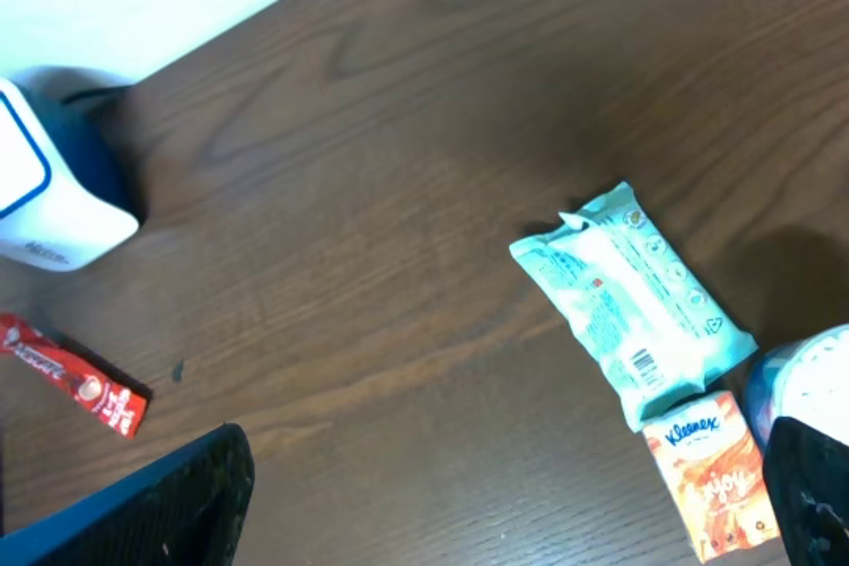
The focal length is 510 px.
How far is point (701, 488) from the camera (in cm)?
26.2
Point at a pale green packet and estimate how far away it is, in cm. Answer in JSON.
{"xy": [662, 338], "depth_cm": 29.1}
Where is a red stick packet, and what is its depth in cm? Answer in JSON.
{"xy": [106, 398], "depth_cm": 39.5}
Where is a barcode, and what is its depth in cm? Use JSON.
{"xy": [645, 363], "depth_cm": 29.4}
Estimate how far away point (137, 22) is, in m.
0.411
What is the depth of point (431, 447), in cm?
33.2
